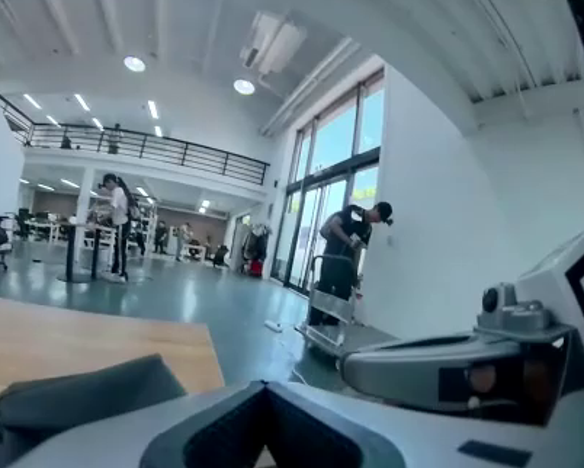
the point at x=240, y=74 depth from viewpoint	4.71 m
more distant: the point at x=438, y=308 or the point at x=298, y=243	the point at x=298, y=243
larger camera distance the point at x=185, y=301 or the point at x=388, y=166	the point at x=388, y=166
sensor-to-point at x=350, y=368 distance	0.11 m
the point at x=284, y=218 distance from viewpoint	5.62 m
distance between the point at x=185, y=301 and the point at x=350, y=368	2.74 m
